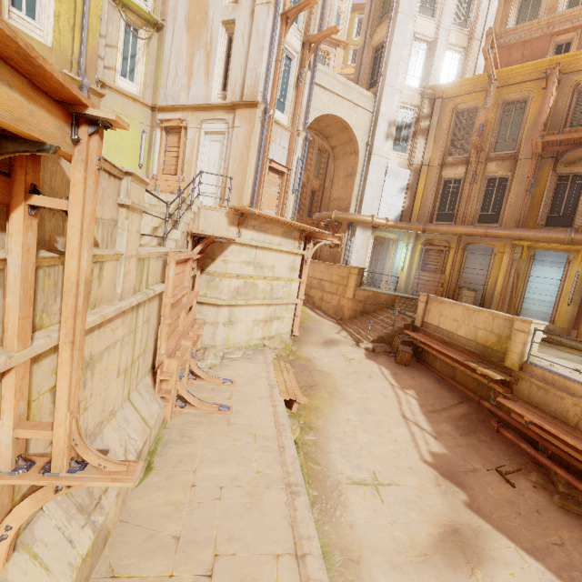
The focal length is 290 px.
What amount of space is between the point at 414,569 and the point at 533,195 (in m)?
17.0

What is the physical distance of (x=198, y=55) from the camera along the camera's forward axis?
13055mm

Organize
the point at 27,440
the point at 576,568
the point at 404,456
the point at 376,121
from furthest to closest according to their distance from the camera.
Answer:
the point at 376,121
the point at 404,456
the point at 576,568
the point at 27,440

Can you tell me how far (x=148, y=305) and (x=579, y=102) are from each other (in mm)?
20658

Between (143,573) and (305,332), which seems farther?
(305,332)

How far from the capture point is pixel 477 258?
53.3ft

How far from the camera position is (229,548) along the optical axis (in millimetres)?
3781

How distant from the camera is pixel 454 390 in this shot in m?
10.1

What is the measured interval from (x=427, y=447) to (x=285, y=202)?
1133 cm

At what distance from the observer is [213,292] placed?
10.0m

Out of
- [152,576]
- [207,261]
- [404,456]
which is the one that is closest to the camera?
[152,576]

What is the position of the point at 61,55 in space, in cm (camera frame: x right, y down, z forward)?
(-695, -714, 880)

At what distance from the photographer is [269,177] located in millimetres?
13422

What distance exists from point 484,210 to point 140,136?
721 inches

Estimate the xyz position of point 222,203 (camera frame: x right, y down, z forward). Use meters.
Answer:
(-3.03, -3.87, 12.83)

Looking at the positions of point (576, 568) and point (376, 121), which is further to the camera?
point (376, 121)

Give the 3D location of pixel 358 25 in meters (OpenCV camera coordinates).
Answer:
(9.23, -36.12, 39.66)

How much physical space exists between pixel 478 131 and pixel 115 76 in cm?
1805

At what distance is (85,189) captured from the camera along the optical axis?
199cm

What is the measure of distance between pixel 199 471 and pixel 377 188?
1728 cm

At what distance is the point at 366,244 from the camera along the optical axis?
1792cm

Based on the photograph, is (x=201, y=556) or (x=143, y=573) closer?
(x=143, y=573)

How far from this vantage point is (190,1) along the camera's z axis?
514 inches
